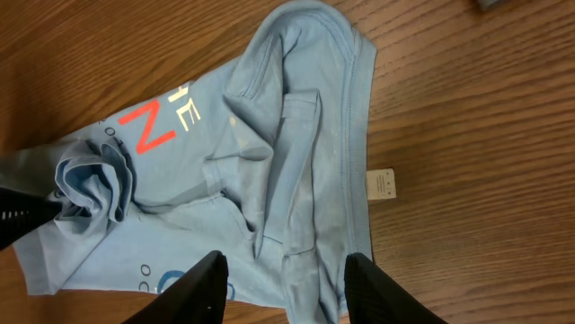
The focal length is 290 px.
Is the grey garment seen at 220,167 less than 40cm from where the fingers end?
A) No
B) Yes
B) Yes
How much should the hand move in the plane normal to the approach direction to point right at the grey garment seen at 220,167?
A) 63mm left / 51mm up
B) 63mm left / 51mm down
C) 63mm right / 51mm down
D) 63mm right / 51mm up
B) 63mm left / 51mm down
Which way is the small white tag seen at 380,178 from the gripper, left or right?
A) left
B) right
B) right
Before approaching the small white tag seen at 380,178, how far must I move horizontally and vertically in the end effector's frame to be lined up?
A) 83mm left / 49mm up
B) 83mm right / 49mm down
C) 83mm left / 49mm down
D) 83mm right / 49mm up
B) 83mm right / 49mm down
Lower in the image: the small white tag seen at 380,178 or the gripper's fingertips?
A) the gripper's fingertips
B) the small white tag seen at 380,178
A) the gripper's fingertips
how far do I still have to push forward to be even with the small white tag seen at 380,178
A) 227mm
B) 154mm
B) 154mm
